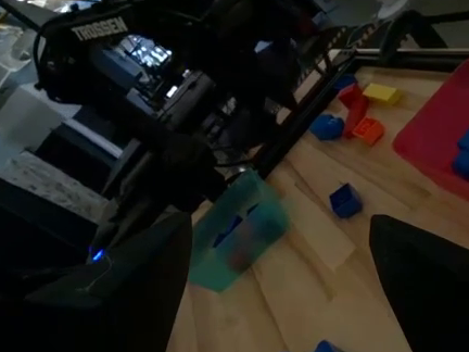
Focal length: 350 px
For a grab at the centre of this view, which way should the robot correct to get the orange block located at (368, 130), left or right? right
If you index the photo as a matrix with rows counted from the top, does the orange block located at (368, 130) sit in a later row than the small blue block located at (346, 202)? no
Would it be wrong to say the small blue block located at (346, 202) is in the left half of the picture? yes
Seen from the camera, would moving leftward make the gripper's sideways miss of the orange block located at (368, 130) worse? yes
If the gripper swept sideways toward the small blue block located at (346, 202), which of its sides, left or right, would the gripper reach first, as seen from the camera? left
